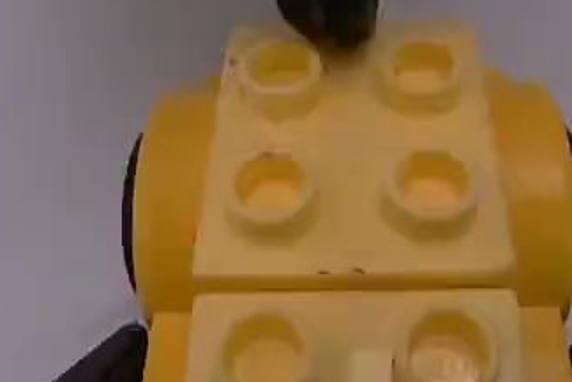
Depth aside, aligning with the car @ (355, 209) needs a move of 0.0 in left and 1.3 in up.
